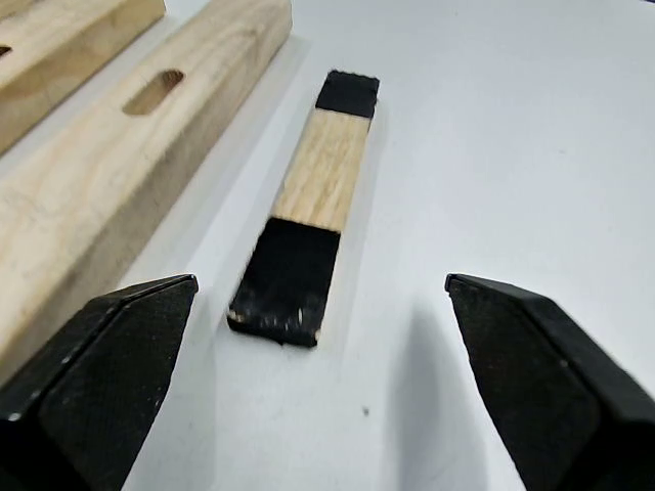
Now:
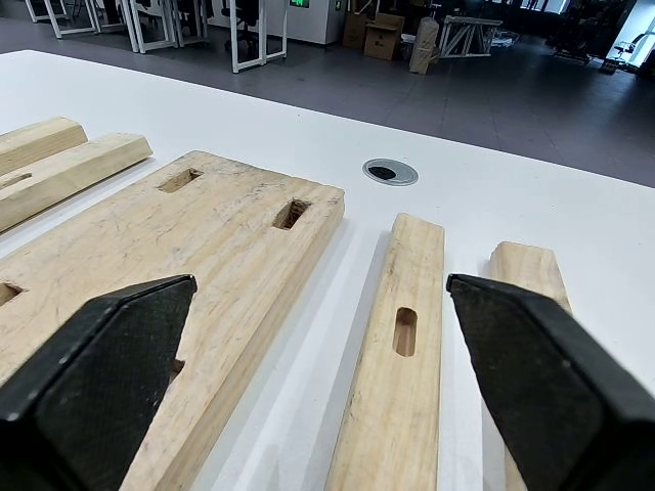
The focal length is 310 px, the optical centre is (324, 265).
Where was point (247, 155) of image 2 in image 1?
out of view
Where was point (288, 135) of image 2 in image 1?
out of view
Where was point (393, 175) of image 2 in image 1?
out of view
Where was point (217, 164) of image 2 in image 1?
out of view
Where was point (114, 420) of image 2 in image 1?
on the gripper
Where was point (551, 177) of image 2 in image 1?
out of view
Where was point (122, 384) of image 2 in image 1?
on the gripper
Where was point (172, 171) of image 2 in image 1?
out of view
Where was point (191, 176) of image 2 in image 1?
out of view
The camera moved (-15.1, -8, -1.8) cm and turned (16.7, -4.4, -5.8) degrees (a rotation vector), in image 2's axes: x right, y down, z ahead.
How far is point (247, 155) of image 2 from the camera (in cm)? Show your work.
Same point in image 1: out of view, so can't triangulate
Depth ≈ 32.5 cm
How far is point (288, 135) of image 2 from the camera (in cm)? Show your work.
Same point in image 1: out of view, so can't triangulate
Depth ≈ 37.4 cm
